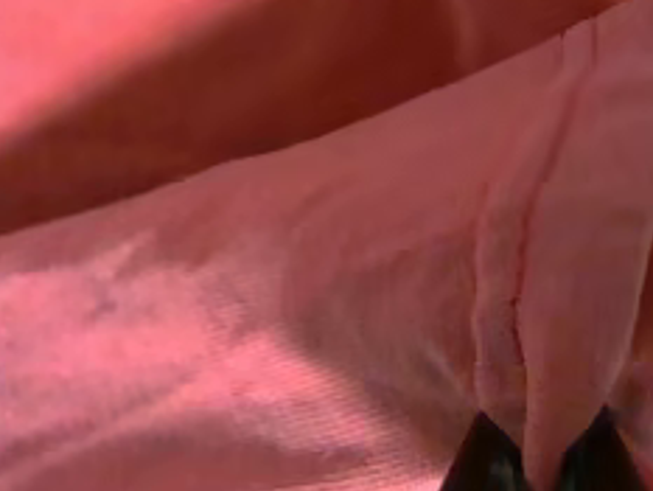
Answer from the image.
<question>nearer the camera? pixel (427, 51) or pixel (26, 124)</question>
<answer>pixel (427, 51)</answer>
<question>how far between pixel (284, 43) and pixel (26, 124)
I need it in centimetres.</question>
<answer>5.7</answer>
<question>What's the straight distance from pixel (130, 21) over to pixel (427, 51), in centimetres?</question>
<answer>5.7</answer>
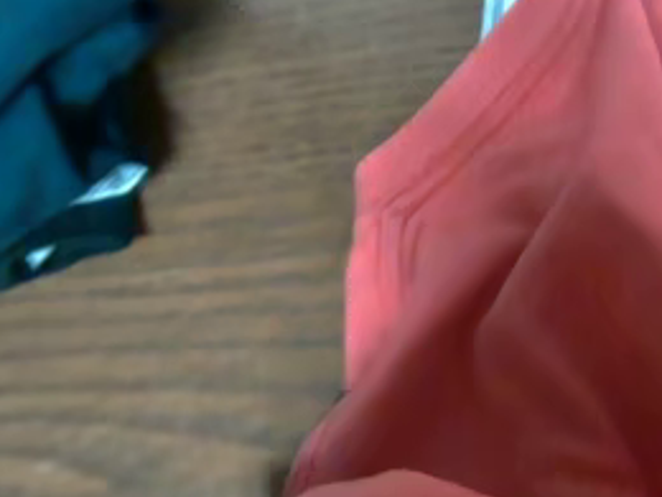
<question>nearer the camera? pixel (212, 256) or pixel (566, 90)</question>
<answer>pixel (566, 90)</answer>
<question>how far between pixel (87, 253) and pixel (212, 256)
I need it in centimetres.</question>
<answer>4.2</answer>
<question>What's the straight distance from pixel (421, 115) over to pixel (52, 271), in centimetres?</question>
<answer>13.9</answer>
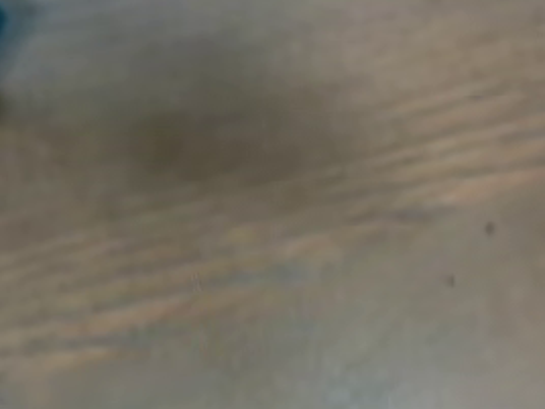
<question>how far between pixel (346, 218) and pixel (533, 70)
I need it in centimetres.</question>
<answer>15.3</answer>
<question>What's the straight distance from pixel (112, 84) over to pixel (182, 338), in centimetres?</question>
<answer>15.7</answer>
